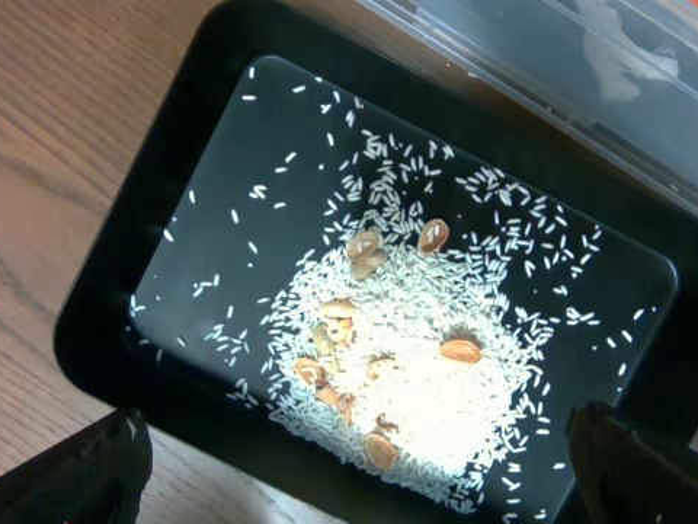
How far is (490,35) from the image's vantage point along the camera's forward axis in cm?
22.0

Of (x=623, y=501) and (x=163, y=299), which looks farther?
(x=163, y=299)

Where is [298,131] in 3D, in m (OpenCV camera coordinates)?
(-0.025, -0.065, 0.237)

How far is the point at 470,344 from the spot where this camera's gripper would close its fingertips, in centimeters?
15.5

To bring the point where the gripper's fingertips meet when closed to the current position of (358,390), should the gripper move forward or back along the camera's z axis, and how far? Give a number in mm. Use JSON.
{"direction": "forward", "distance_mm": 143}

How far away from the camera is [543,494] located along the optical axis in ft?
0.796

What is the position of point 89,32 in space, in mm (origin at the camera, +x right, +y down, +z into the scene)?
(-132, -117, 240)

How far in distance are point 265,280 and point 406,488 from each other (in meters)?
0.129

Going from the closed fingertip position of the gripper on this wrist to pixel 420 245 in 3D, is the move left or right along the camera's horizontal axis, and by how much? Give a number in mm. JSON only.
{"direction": "right", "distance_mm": 36}

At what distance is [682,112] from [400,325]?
5.96 inches

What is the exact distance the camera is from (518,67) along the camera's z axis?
22.6 cm

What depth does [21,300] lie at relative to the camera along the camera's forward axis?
24.5 centimetres

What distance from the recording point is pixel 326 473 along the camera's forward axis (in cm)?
23.0

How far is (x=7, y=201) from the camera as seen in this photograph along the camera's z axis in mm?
243

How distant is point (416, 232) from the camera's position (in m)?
0.237

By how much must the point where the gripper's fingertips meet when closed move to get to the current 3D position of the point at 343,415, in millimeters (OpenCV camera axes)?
(-3, 44, 144)

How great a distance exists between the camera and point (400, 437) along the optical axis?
239 millimetres

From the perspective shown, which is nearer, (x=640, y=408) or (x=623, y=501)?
(x=623, y=501)

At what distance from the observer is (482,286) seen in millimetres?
238

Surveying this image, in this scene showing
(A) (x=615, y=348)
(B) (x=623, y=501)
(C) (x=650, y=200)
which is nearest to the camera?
(B) (x=623, y=501)

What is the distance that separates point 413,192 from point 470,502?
16.3 centimetres

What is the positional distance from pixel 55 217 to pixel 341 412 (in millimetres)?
177

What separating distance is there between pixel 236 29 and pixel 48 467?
19.9 cm

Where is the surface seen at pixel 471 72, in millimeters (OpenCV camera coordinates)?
(61, -94, 232)

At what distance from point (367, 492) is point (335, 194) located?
148 millimetres

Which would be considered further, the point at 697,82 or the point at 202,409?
the point at 202,409

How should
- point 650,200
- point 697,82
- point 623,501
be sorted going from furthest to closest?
1. point 650,200
2. point 697,82
3. point 623,501
